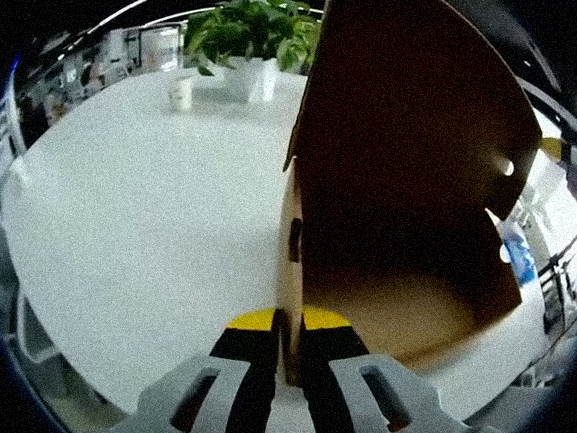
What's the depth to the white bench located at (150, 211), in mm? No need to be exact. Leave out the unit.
206
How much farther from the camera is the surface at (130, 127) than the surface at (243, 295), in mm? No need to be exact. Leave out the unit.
167
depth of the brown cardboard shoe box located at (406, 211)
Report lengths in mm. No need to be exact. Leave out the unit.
211
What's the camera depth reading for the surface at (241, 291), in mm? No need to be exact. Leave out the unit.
170
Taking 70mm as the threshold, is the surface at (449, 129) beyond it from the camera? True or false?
True
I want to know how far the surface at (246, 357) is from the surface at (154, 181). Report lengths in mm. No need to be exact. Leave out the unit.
269
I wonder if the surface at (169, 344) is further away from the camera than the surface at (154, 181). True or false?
False
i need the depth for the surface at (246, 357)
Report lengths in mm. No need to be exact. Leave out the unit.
61
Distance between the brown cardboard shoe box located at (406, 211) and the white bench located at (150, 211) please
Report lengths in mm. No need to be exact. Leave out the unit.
312
